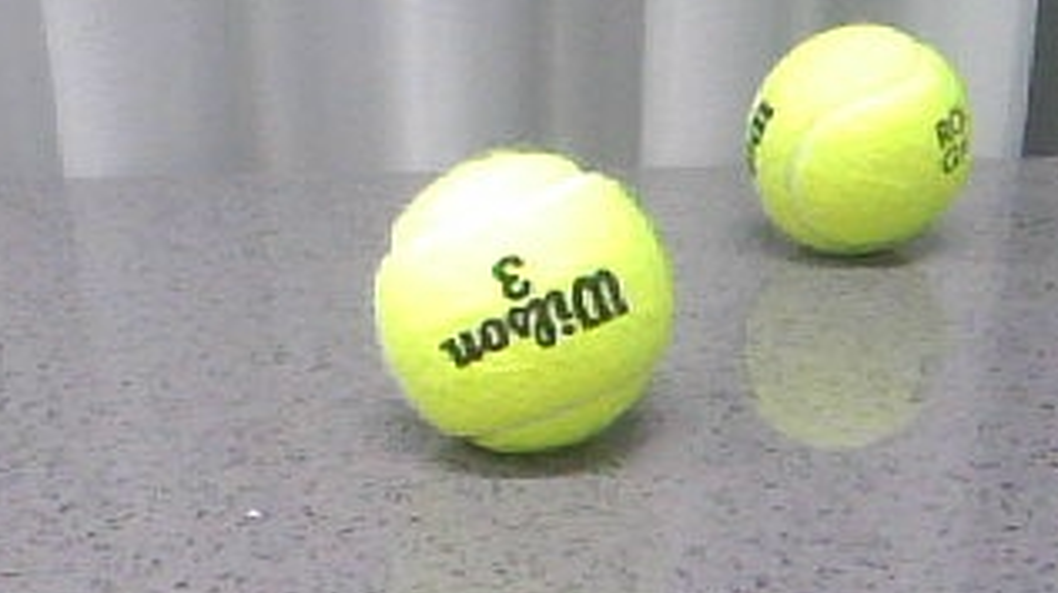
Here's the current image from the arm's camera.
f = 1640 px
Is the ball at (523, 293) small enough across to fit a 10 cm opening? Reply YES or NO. YES
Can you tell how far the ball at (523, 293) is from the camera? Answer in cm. 35.6
